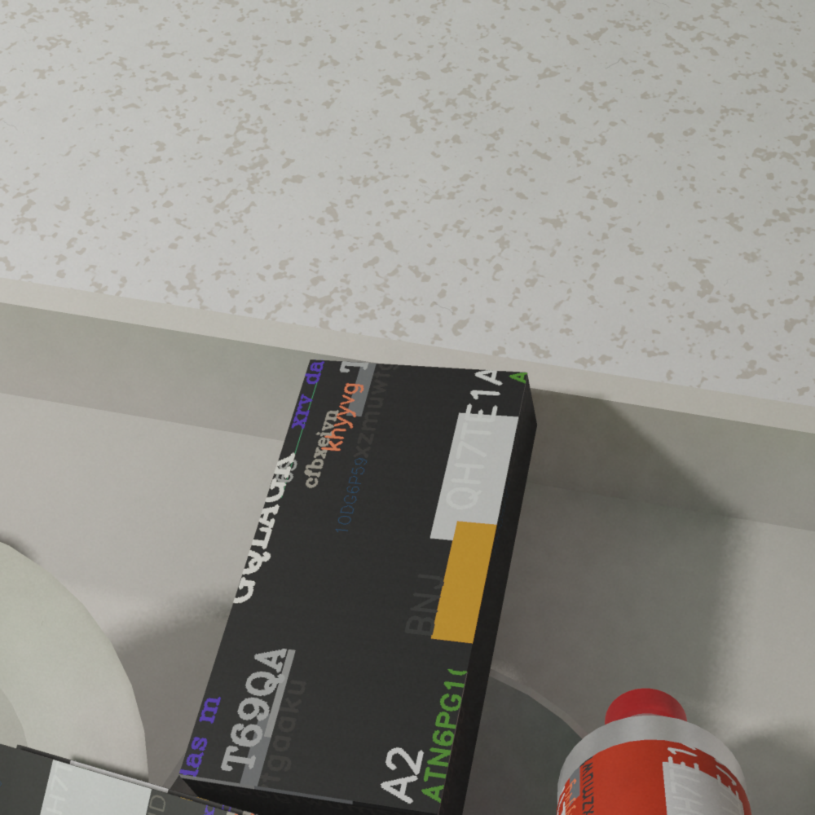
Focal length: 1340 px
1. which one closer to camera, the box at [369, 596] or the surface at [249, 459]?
box at [369, 596]
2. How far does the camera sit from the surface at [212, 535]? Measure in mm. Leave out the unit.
604
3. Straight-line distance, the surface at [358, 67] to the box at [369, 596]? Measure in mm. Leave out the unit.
418
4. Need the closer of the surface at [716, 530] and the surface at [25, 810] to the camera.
surface at [25, 810]
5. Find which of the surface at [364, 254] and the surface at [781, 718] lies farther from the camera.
surface at [364, 254]
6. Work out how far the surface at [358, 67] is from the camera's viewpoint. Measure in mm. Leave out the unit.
798
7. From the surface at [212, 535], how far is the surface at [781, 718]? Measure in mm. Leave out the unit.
258
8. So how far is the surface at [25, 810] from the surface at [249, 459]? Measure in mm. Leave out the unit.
225
